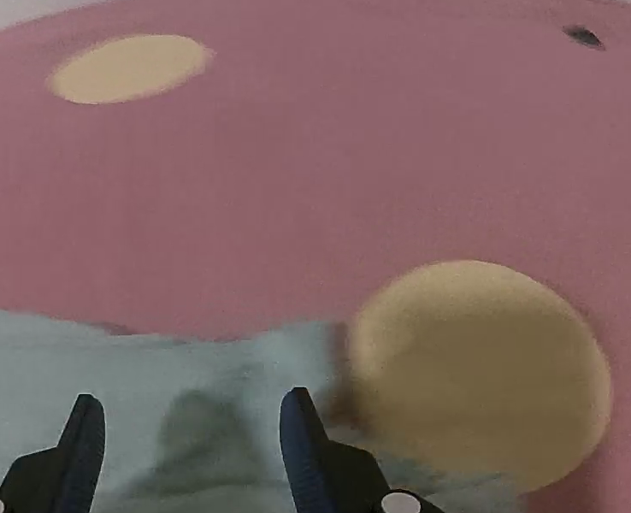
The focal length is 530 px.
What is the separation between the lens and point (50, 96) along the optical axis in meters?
0.314

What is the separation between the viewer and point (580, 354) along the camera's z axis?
196 millimetres

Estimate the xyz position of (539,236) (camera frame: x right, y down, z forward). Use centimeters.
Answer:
(11.0, -1.0, 23.9)

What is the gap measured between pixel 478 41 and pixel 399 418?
12.33 inches

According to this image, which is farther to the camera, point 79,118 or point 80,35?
point 80,35

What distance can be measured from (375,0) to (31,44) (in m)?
0.298

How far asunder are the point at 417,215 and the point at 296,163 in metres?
0.067

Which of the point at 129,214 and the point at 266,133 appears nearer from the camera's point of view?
the point at 129,214

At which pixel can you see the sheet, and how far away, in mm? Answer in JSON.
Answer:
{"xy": [273, 185], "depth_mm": 254}

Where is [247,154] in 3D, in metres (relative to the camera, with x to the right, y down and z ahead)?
(-0.034, -0.053, 0.269)

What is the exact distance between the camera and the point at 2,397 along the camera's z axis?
6.18 inches

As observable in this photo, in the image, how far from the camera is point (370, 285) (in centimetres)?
21.6

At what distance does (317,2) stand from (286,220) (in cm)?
26.0

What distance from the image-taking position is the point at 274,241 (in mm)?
230

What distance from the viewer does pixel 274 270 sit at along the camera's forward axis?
219 mm

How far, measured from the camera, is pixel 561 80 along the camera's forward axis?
0.346 metres

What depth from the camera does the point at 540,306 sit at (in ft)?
0.695

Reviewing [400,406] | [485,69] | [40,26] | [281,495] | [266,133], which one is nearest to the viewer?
[281,495]
